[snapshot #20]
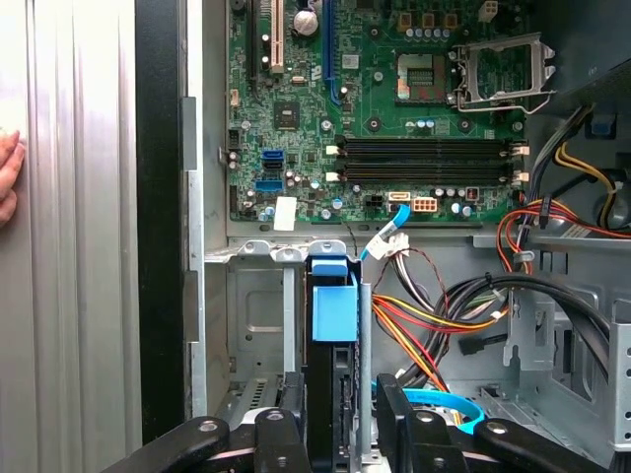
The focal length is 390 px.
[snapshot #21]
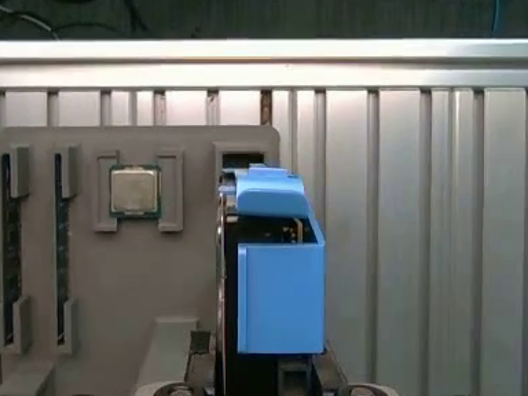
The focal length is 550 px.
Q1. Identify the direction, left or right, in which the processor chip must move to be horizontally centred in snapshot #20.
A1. left

